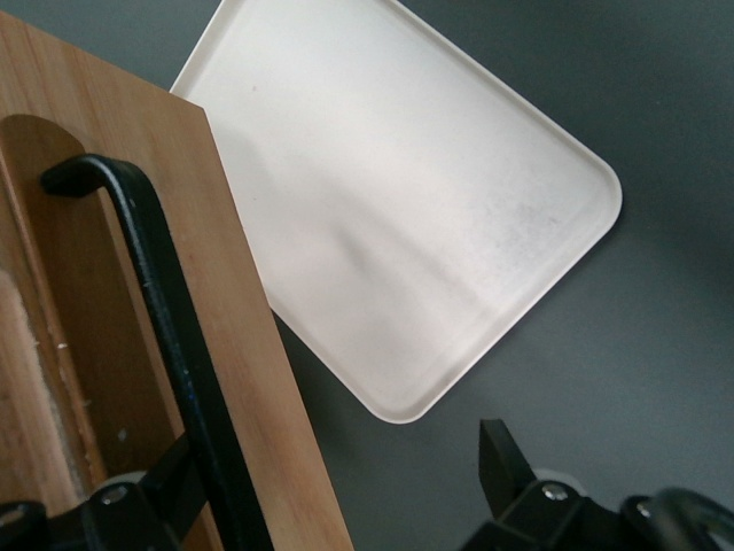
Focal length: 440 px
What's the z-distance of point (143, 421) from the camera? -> Roughly 14 cm
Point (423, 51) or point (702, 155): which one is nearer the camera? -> Point (702, 155)
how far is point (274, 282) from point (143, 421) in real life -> Roughly 28 cm
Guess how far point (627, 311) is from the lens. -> Roughly 32 cm
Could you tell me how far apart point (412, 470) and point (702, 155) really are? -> Roughly 33 cm
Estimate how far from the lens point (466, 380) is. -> Roughly 36 cm
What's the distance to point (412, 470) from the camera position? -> Roughly 39 cm
